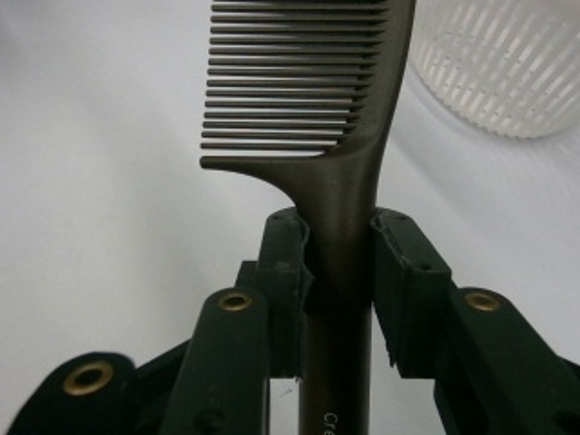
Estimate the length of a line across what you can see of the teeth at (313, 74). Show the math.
Actual size ≈ 3.8 cm
Opposite edges: (209, 73), (370, 76)
Size in pixels = sqrt((370 - 209)^2 + (76 - 73)^2) = 161 px
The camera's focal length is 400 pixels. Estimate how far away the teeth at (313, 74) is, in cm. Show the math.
Distance = focal length * actual size / size in pixels = 400 * 3.8 / 161 = 9.4 cm
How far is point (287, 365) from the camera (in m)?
0.08
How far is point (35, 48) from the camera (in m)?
0.26
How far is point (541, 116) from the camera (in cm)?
22.0
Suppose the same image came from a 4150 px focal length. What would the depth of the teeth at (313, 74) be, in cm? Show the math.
Distance = focal length * actual size / size in pixels = 4150 * 3.8 / 161 = 98.0 cm
